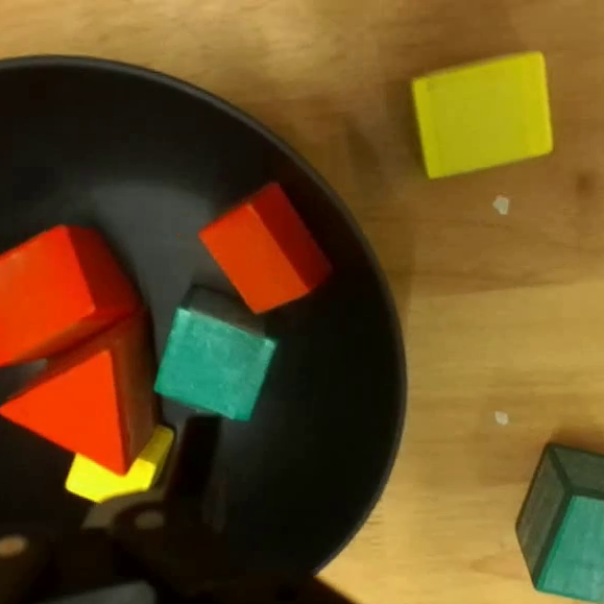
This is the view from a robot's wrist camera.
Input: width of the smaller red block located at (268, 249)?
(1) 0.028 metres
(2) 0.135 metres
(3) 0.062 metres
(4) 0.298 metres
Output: (1)
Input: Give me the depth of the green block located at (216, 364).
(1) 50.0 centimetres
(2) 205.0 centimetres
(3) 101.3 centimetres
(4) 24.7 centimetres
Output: (4)
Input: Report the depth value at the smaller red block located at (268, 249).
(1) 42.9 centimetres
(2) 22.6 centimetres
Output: (2)
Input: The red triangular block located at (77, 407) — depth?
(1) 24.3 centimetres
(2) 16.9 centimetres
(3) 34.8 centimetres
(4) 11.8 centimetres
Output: (1)
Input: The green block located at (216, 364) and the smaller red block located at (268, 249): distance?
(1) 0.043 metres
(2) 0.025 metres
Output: (1)
